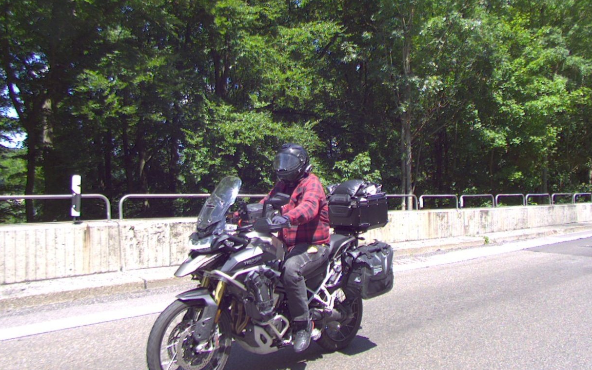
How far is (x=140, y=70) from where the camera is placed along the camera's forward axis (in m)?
11.6

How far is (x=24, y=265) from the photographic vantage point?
609cm

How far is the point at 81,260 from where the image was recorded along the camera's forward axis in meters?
6.60

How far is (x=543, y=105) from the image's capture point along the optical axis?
21.2 metres

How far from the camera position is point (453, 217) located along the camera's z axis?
13429 millimetres

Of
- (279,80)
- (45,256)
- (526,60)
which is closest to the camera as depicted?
(45,256)

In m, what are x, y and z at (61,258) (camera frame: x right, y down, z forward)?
(-3.22, 0.96, 6.42)

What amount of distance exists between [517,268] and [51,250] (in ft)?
25.5

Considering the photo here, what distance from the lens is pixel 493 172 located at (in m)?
24.9

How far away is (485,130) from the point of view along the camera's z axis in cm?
2177

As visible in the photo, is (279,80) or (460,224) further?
(279,80)

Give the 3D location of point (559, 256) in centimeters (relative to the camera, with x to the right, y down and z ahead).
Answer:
(552, 144, 1065)

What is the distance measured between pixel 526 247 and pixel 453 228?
1.89 m

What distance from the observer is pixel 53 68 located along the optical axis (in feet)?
40.9

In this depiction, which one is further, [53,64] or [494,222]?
[494,222]

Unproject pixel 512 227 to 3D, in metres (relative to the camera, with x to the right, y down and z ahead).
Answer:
(6.68, 1.28, 15.57)

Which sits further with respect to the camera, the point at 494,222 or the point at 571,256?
the point at 494,222

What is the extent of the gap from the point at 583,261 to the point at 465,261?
7.70 ft

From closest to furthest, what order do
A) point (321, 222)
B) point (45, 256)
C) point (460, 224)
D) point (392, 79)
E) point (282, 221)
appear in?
1. point (282, 221)
2. point (321, 222)
3. point (45, 256)
4. point (460, 224)
5. point (392, 79)

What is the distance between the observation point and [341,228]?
4.18 metres

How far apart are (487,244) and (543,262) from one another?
2.81m

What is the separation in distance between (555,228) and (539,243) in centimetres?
365

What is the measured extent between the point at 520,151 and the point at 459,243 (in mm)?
15358
